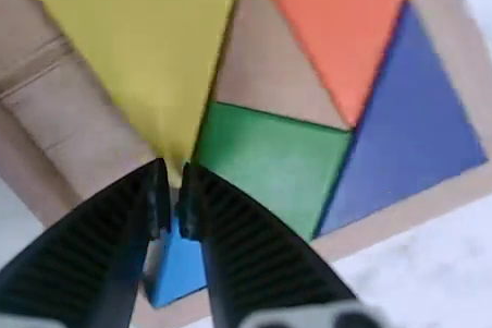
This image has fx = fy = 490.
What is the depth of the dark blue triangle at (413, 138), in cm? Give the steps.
Real size ≈ 3.7 cm
Edges: (360, 118), (479, 164)
Size in the image = √((479 − 360)² + (164 − 118)²) = 128 px
Depth = focal length × real size / size in the image = 490 × 3.7 / 128 = 14.2 cm
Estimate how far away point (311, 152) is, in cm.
14.1
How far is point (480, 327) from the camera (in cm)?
16.2
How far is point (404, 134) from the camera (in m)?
0.14
